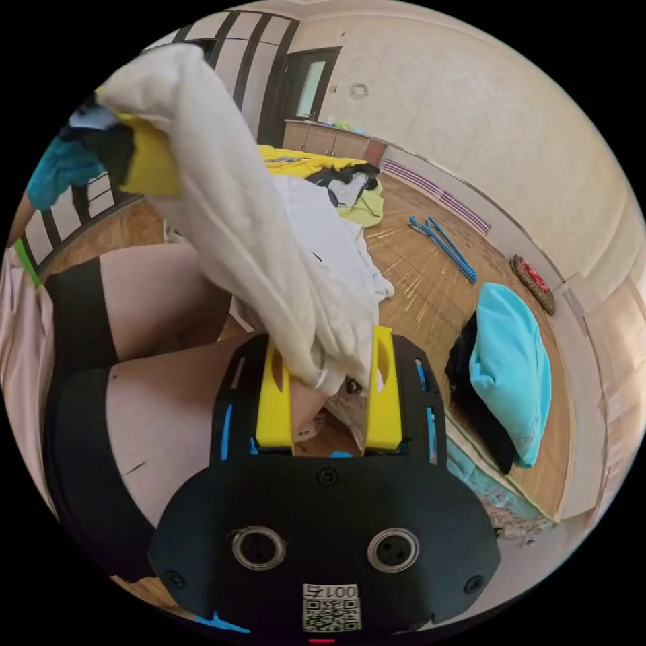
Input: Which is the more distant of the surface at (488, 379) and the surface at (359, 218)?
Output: The farther one is the surface at (359, 218).
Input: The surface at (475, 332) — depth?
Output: Looks like 27.8 cm.
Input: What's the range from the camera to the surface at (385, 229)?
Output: Approximately 51.2 cm.
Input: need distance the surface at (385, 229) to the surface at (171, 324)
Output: Approximately 58.2 cm.
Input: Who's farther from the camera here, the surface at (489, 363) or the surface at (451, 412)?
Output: The surface at (451, 412), it's more distant.
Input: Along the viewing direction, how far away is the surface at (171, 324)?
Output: Maybe 21.4 cm.
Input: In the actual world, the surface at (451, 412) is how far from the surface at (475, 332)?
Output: The distance is about 15.2 cm.
